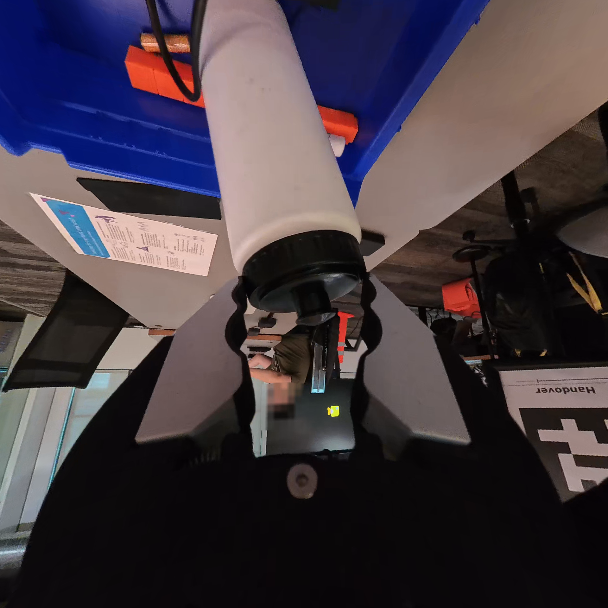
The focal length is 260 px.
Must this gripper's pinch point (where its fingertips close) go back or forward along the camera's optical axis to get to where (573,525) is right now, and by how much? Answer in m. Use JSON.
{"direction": "forward", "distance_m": 0.072}

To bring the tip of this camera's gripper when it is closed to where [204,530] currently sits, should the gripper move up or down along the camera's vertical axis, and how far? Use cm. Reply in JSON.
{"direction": "down", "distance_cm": 5.4}

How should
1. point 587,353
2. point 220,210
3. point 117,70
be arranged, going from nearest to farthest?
1. point 117,70
2. point 220,210
3. point 587,353

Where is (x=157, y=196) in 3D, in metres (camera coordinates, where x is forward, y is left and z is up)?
(0.400, 0.230, 0.169)

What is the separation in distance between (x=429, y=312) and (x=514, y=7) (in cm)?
362.3

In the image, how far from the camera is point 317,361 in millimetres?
1639

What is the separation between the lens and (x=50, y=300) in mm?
3091

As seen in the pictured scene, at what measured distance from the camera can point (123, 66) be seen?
21.8cm

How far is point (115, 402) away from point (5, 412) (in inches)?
208.75

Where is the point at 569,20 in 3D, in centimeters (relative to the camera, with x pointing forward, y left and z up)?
(19.3, -20.1, 21.5)

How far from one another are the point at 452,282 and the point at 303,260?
2.74m

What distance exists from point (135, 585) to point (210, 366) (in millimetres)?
47

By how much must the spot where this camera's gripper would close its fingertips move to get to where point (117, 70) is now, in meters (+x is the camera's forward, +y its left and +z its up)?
(0.066, 0.160, 0.184)

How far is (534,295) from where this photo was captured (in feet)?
1.84

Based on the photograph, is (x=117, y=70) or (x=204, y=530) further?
(x=117, y=70)

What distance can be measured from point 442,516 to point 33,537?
72 millimetres

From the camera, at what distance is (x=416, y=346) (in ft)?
0.28

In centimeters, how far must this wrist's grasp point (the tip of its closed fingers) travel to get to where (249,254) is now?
4.1

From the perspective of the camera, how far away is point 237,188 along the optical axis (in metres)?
0.12

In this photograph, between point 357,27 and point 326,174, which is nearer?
point 326,174

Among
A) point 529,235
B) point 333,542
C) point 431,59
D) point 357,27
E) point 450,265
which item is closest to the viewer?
point 333,542

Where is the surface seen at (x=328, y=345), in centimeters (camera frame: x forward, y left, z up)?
(210.4, -20.5, -33.8)

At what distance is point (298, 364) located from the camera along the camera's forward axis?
207.6 centimetres

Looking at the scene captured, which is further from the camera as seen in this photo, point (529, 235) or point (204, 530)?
point (529, 235)

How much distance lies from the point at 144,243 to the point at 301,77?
1.707 ft

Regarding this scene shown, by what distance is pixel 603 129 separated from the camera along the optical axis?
0.45 m

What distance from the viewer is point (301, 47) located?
208 mm
